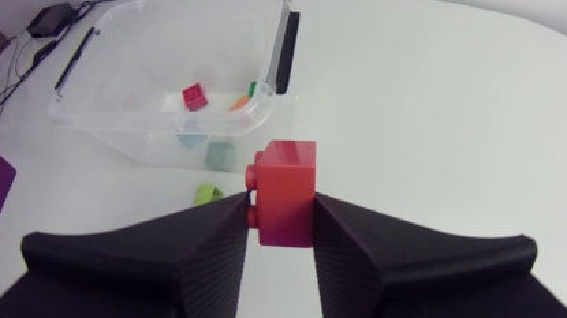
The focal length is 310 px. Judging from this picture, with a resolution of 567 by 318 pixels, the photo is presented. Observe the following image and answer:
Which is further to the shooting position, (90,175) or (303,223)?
(90,175)

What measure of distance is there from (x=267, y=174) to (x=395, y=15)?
47.7cm

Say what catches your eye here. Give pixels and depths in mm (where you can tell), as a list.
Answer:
- container (181, 66): 434 mm
- lime brick (209, 195)
- red brick (286, 191): 102 mm

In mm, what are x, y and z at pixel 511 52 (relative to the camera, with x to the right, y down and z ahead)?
(369, -157, 379)

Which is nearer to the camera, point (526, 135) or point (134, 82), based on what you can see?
point (526, 135)

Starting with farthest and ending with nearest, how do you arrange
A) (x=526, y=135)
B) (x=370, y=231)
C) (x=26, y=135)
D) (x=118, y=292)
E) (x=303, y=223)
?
(x=26, y=135), (x=526, y=135), (x=303, y=223), (x=370, y=231), (x=118, y=292)

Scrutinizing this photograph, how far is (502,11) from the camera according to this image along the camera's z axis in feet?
1.40

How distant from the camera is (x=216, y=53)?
40.4cm

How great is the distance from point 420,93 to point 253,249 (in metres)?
0.30

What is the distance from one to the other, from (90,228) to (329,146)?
0.39m

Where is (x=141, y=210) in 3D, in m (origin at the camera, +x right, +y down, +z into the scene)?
(-0.204, 0.080, 0.413)

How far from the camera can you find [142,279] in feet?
0.13

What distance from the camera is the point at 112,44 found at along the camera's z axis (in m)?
0.37

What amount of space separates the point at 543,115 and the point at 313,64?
362 mm

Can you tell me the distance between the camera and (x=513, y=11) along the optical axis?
1.358 ft

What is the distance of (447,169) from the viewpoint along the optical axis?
33.9cm

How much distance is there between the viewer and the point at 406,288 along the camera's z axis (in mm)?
42

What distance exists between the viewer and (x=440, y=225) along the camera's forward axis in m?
0.32
